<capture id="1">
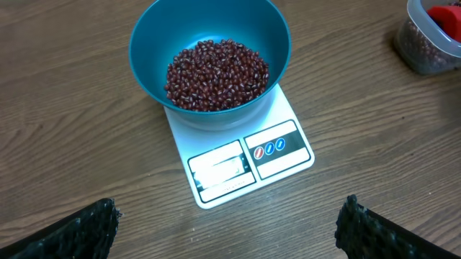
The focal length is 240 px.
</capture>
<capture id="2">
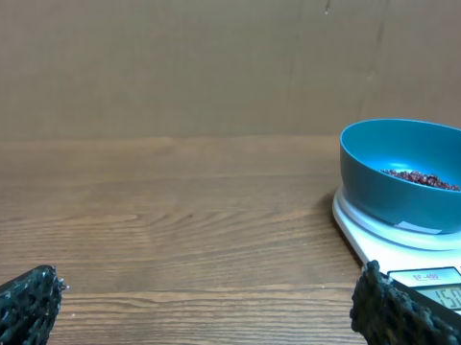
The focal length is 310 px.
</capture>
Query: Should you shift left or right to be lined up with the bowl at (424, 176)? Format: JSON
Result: {"value": "right"}
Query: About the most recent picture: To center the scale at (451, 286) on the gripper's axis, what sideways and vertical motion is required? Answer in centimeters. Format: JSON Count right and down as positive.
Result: {"right_cm": 21.3, "down_cm": 14.0}
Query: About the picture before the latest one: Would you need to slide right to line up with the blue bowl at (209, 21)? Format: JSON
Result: {"value": false}
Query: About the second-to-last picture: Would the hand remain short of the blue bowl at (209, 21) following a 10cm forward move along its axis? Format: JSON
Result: {"value": true}
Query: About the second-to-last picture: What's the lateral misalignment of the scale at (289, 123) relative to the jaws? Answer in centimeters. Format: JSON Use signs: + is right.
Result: {"right_cm": 7.2}
